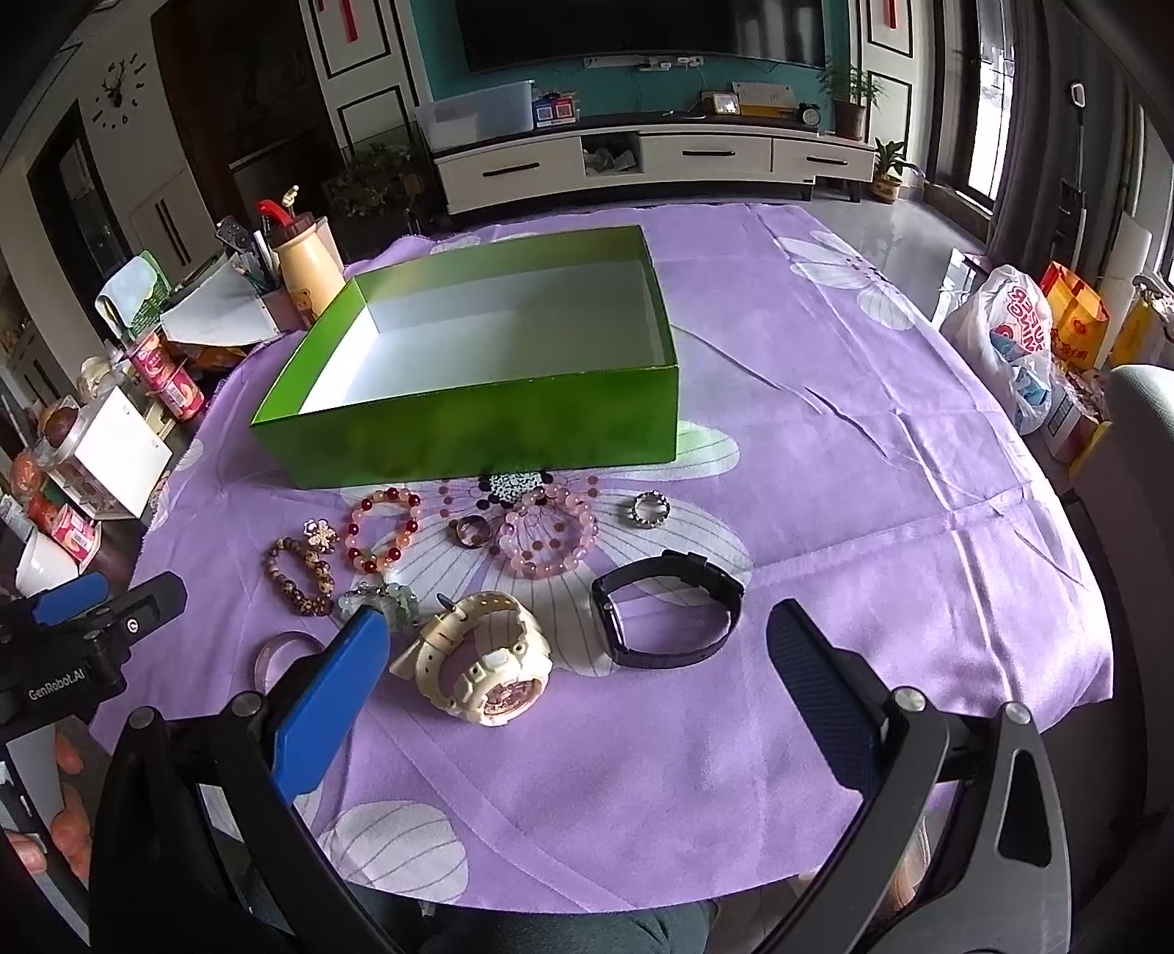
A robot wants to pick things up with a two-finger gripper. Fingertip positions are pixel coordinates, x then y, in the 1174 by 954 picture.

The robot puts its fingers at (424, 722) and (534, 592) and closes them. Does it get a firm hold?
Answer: Yes

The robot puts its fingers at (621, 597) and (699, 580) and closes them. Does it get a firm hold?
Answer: No

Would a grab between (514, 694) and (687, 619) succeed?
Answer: No

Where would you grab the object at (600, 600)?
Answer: [[575, 600], [759, 622]]

